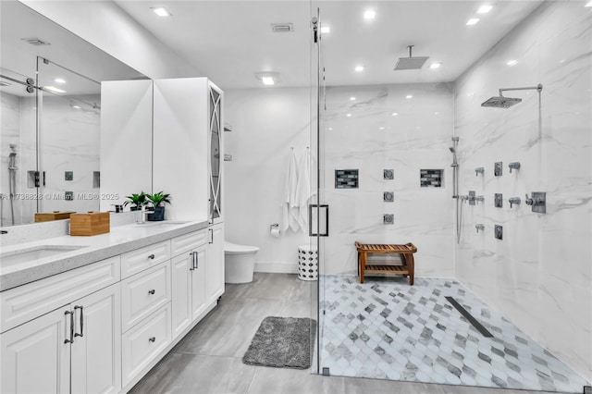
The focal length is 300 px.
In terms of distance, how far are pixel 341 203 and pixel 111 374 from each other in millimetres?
1993

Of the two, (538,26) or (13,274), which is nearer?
(13,274)

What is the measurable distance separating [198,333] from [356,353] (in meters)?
1.26

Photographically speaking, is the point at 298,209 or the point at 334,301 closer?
the point at 334,301

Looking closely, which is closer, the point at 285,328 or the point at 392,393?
the point at 392,393

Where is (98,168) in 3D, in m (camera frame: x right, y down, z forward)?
(-1.47, -0.21, 2.21)

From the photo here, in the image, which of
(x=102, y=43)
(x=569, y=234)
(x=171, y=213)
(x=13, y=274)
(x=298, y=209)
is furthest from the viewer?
(x=298, y=209)

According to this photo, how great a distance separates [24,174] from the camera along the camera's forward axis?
65.4 inches

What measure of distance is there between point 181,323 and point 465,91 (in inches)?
110

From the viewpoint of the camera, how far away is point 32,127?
5.57ft

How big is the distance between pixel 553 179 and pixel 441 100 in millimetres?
966

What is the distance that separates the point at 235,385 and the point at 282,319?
2.95 feet

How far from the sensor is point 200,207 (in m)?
2.68

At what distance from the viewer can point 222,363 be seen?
198cm

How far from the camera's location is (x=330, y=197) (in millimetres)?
2680

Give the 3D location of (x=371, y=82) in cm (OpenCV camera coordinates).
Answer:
(65, -98, 255)

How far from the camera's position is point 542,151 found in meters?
1.98

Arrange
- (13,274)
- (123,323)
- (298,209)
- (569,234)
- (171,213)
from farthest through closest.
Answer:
(298,209), (171,213), (569,234), (123,323), (13,274)

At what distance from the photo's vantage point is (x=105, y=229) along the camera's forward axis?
1.95 metres

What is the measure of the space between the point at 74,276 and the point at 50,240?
0.66 metres

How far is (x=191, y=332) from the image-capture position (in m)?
2.42

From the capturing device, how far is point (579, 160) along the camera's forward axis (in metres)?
1.80

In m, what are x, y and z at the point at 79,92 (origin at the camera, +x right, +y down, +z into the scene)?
(-1.48, -0.72, 2.02)
